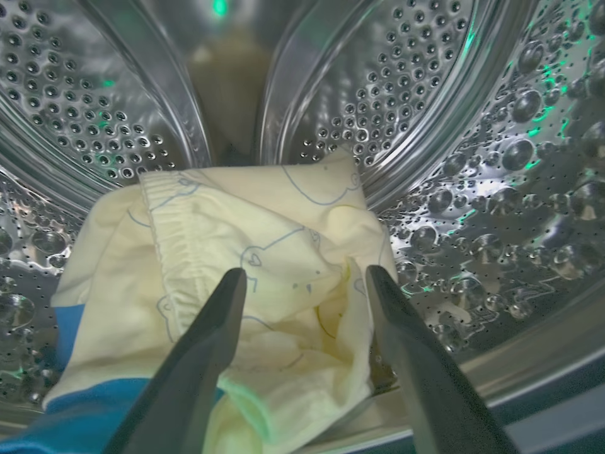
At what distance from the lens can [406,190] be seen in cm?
28.4

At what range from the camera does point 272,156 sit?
0.853 ft

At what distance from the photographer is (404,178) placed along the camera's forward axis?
28.3 cm

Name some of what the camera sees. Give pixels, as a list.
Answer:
- clothes (249, 239)

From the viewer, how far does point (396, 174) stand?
0.926 ft

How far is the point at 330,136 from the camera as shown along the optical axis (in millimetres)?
255

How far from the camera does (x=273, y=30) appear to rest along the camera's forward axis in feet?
0.65

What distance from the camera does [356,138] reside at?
0.26m

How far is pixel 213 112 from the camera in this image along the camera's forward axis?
23.2 cm
